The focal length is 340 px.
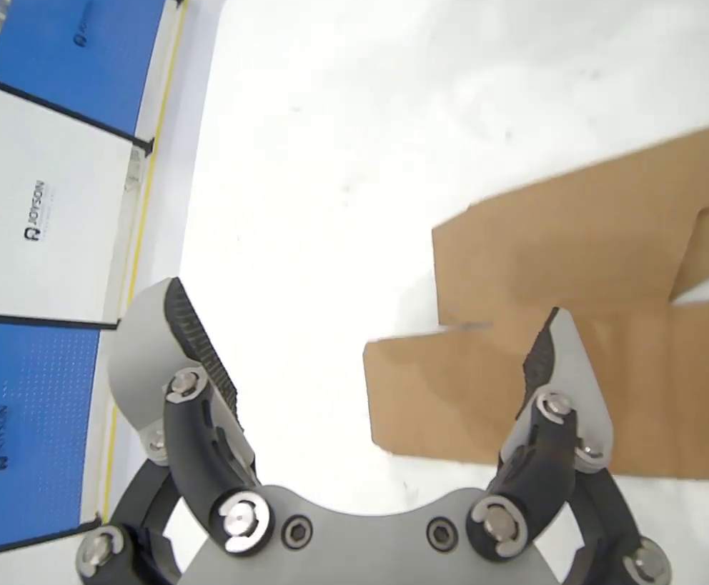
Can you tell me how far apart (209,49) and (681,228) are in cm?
286.6

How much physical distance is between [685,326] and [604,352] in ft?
0.12

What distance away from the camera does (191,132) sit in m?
2.20

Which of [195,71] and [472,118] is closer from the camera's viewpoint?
[472,118]

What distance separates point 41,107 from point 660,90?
300.0cm

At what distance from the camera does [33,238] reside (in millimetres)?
1998

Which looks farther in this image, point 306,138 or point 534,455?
point 306,138

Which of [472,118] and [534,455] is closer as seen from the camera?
[534,455]

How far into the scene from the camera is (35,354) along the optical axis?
6.480 ft

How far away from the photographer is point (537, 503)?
2.54 inches

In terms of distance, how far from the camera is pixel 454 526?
59 millimetres

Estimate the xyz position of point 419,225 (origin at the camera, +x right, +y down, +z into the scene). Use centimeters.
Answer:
(4.8, -4.9, 25.1)

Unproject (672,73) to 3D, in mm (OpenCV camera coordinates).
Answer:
(169, -117, 163)

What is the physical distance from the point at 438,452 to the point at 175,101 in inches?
118.33

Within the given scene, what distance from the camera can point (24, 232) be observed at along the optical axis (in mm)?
1967

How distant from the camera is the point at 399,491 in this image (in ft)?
0.76

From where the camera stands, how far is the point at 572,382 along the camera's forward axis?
9.1 centimetres

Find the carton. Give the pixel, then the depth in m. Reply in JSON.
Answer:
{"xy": [600, 308], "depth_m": 0.167}
